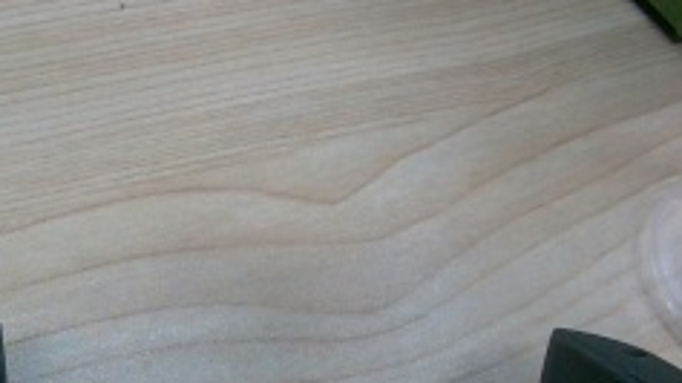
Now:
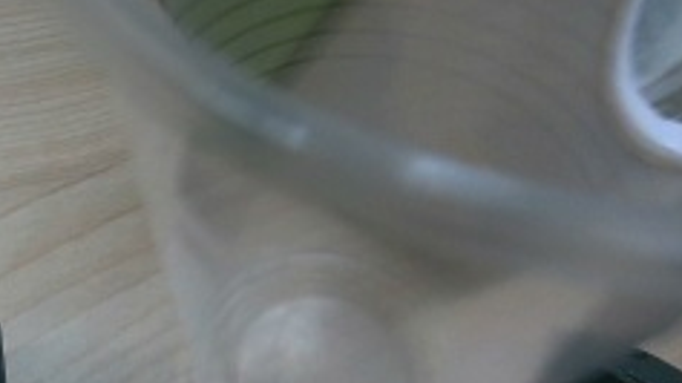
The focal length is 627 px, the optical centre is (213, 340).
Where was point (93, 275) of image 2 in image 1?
[557, 198]
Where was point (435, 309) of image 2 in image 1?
out of view
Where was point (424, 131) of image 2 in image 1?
out of view
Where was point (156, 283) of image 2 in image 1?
[626, 211]
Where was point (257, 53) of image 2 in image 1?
out of view
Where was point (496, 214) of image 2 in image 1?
out of view
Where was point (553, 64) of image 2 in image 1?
out of view
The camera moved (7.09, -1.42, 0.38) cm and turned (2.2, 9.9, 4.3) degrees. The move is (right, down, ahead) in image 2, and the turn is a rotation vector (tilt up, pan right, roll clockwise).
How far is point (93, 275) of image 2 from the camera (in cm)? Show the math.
Same point in image 1: (557, 198)
Lens distortion: small
Without the rotation = (557, 198) rotated by (-2.2, -9.9, -4.3) degrees = (416, 213)
Parallax in x = 416 - 93 = 323 px
Pixels from centre = 416 - 213 = 203 px
Depth = (focal length * move right - pixels from centre * move ahead) / parallax = (627 * 7.09 - 203 * 0.38) / 323 = (4445.43 - 77.14) / 323 = 4368.29 / 323 = 13.5 cm
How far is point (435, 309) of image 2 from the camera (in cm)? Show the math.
Same point in image 1: out of view, so can't triangulate
Depth: about 11.4 cm
